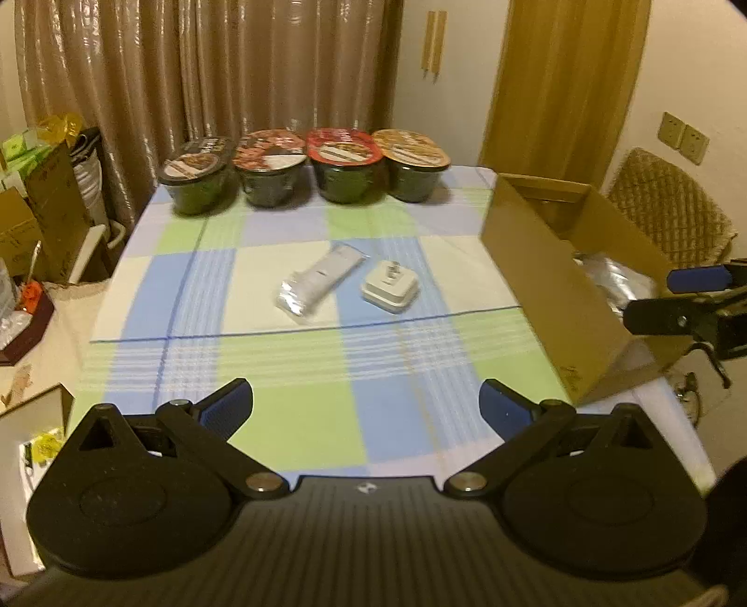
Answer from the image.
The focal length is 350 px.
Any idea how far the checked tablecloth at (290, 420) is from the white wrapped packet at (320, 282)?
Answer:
18.6 cm.
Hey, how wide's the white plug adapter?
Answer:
6.8 cm.
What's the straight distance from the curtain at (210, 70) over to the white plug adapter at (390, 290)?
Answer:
132.7 cm.
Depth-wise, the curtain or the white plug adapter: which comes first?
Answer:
The white plug adapter.
